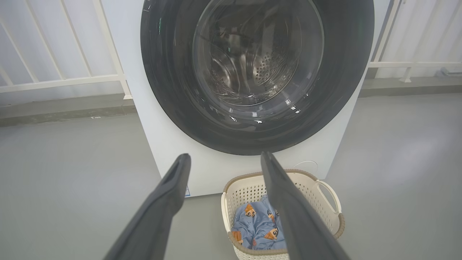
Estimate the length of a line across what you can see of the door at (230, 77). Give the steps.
True size ≈ 46.3 cm
Endpoints: (147, 77), (361, 77)
Size in pixels = 361 - 147 = 214 px
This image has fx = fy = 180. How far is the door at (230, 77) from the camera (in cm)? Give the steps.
Depth = focal length · true size / size in pixels = 180 · 46.3 / 214 = 38.9 cm
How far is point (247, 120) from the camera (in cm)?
48.3
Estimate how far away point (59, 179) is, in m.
0.711
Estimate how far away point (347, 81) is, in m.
0.410
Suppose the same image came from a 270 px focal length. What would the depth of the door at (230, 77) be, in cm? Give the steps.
Depth = focal length · true size / size in pixels = 270 · 46.3 / 214 = 58.4 cm
